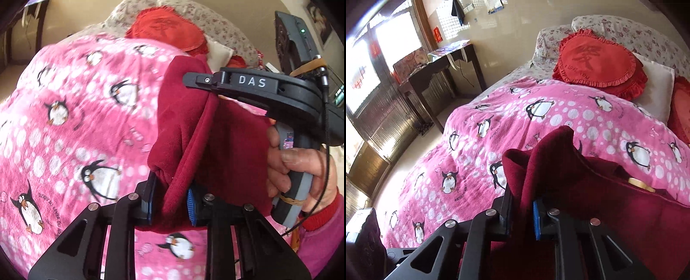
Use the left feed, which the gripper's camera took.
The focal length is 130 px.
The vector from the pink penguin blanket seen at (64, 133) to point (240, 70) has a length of 19.9cm.
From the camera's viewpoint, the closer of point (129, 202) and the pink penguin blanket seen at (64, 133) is point (129, 202).
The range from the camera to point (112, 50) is 21.8cm.
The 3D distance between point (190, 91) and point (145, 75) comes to 11.6cm.
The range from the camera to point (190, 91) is 14.3cm.
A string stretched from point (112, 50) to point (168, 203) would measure 29.7cm.
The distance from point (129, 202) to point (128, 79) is 19.8cm.
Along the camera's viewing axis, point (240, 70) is 7.8cm out.
